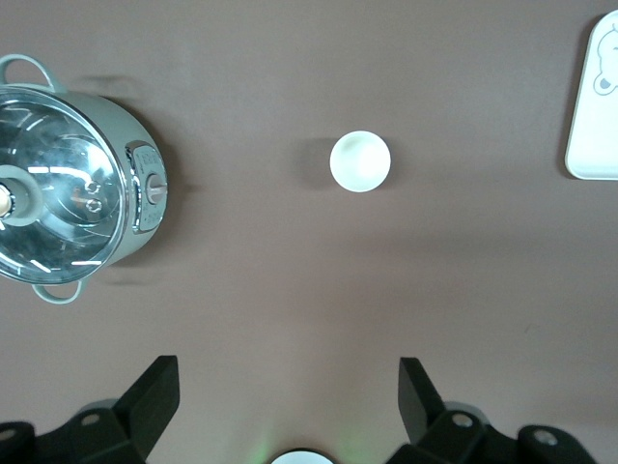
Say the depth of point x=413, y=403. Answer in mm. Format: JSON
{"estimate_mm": 126}
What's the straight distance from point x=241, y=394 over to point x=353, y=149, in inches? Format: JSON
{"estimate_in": 18.7}
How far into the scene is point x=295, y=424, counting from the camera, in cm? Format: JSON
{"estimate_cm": 68.4}
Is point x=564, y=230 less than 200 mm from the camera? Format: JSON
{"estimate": false}
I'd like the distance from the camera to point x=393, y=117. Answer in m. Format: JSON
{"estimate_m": 0.541}
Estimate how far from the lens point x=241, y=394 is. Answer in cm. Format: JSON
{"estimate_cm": 67.2}
